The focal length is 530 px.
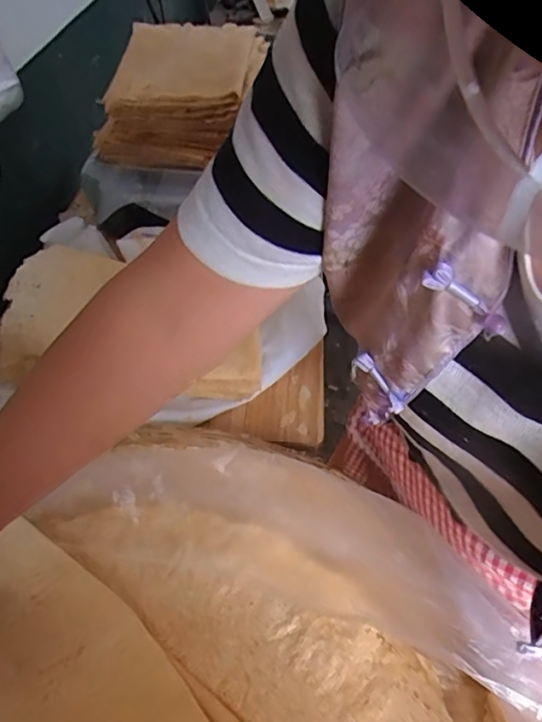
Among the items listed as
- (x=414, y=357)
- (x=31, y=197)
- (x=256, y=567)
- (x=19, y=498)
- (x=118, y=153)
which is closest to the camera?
(x=414, y=357)

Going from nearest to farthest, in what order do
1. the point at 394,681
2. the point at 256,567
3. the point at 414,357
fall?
the point at 414,357, the point at 394,681, the point at 256,567

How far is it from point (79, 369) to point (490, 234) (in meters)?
0.258

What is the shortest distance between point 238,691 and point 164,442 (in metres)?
0.246

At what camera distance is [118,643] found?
0.432m

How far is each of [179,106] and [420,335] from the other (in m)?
0.592

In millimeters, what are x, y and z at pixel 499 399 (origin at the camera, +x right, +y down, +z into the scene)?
(116, 20, 267)

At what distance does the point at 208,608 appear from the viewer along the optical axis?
0.501m

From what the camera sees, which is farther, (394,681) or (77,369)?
(394,681)

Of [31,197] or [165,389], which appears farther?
[31,197]

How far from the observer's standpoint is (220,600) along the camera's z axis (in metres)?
0.504

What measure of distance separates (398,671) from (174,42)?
89.4 centimetres

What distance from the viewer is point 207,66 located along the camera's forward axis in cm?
76.3

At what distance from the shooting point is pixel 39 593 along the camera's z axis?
426 mm

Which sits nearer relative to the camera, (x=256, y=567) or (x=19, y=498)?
(x=19, y=498)

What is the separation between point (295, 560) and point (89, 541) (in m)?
0.207

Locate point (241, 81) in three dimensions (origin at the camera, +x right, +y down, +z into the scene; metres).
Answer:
(-0.041, -0.391, 0.733)

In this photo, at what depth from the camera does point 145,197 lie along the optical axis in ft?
2.552

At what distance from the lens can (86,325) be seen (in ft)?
1.164

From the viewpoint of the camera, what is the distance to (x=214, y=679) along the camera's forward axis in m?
0.458

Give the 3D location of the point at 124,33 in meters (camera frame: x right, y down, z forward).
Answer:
(-0.365, -0.818, 1.312)

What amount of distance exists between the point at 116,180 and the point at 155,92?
0.455ft

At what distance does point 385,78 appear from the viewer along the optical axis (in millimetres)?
230
